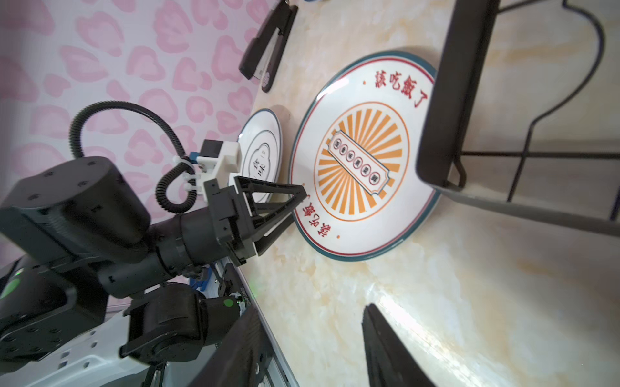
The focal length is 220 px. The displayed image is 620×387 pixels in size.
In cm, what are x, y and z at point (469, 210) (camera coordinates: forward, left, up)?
(15.8, -11.7, -1.1)

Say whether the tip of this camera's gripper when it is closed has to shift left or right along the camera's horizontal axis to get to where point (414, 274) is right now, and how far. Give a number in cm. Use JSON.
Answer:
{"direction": "right", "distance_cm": 8.9}

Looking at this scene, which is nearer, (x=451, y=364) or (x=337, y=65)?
(x=451, y=364)

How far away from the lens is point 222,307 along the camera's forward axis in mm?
338

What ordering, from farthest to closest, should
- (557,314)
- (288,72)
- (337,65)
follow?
(288,72), (337,65), (557,314)

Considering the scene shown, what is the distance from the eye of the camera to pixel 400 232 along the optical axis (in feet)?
0.606

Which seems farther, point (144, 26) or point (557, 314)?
point (144, 26)

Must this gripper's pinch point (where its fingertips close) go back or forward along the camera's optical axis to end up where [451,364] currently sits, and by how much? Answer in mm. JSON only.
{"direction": "forward", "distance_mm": 57}

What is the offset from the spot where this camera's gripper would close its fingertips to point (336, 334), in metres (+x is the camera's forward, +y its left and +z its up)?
(0.133, -0.031, -0.087)

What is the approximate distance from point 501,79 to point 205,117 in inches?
21.49

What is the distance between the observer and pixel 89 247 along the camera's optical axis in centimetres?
16.4

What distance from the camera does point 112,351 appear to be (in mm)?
245

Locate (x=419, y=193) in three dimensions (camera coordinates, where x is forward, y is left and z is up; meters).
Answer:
(0.181, -0.093, 0.001)

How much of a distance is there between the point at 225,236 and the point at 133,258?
0.084 m

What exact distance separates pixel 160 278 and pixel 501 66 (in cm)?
33.6

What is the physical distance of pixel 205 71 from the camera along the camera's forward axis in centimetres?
49.2

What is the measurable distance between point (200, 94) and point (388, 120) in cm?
46.3

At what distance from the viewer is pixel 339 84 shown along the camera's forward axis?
0.865 feet

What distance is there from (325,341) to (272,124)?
1.024ft

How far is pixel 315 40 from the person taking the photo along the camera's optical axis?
346 mm

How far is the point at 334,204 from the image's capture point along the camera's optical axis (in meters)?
0.251

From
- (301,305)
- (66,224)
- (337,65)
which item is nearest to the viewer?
(66,224)

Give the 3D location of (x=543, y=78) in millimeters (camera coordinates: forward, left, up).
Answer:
(138, -151, 70)

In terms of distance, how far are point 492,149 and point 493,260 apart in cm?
7.1

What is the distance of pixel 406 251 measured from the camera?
0.187m

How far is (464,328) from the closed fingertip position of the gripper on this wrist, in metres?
0.127

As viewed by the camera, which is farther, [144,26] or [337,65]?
[144,26]
